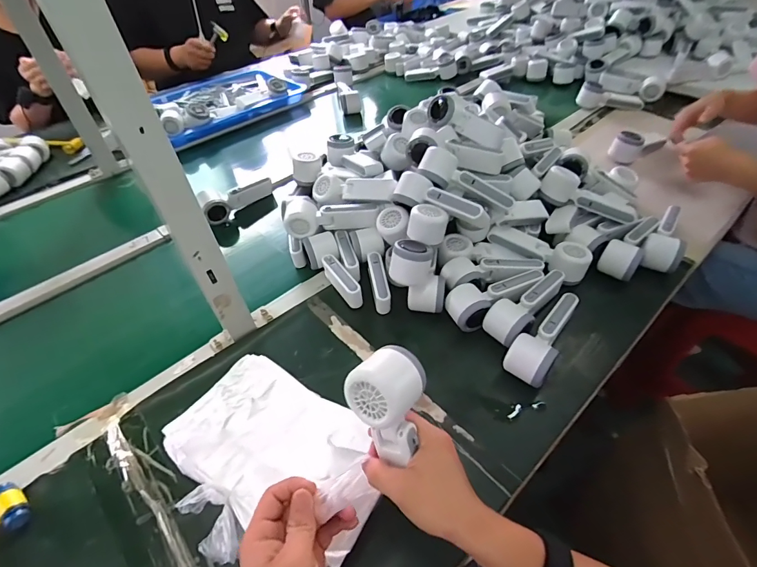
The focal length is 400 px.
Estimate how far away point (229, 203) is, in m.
0.82
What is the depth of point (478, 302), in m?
0.59
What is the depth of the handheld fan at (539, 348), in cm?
56.5
